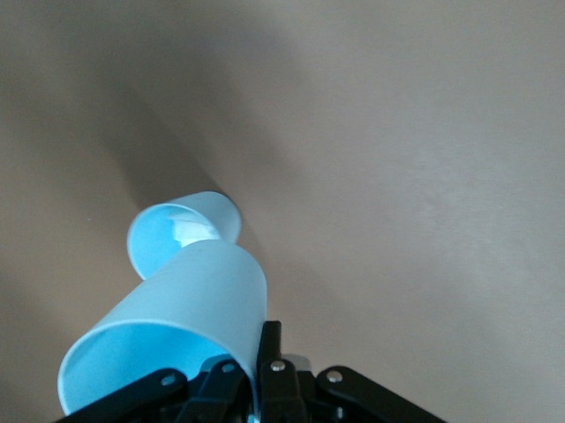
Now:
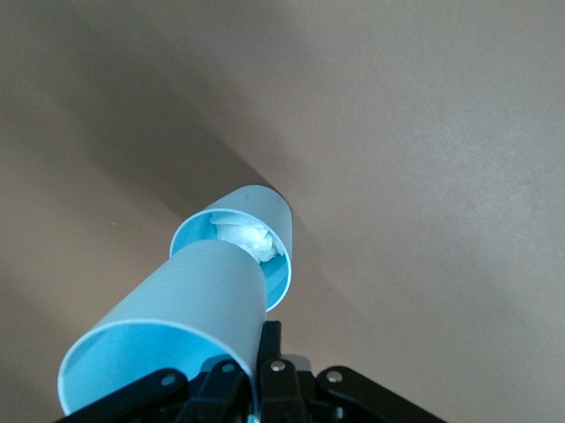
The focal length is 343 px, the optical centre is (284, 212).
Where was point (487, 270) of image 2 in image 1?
[401, 275]
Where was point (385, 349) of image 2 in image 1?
[318, 343]
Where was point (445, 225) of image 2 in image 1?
[366, 233]
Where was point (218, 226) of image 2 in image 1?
[174, 221]
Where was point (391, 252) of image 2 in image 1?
[322, 255]
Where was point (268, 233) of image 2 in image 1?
[216, 231]
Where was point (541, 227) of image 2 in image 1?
[442, 239]
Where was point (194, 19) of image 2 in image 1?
[168, 54]
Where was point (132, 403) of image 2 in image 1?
on the gripper
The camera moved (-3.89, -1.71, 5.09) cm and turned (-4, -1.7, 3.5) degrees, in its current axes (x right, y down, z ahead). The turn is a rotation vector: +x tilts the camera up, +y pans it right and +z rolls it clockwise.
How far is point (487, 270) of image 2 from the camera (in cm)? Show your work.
In image 1: (401, 275)
Lens distortion: small
Without the rotation = (401, 275) rotated by (4, 1.7, -3.5) degrees = (414, 244)
Parallax in x = 414 − 487 = -73 px
Pixels from centre = 414 − 284 = 130 px
Depth = (focal length × move right − pixels from centre × move ahead) ÷ parallax = (343 × (-3.89) − 130 × 5.09) ÷ (-73) = (-1334.27 − 661.7) ÷ (-73) = -1995.97 ÷ (-73) = 27.3 cm
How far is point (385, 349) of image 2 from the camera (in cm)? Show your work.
In image 1: (318, 343)
Lens distortion: small
Without the rotation = (318, 343) rotated by (4, 1.7, -3.5) degrees = (334, 314)
Parallax in x = 334 − 385 = -51 px
Pixels from centre = 334 − 284 = 50 px
Depth = (focal length × move right − pixels from centre × move ahead) ÷ parallax = (343 × (-3.89) − 50 × 5.09) ÷ (-51) = (-1334.27 − 254.5) ÷ (-51) = -1588.77 ÷ (-51) = 31.2 cm
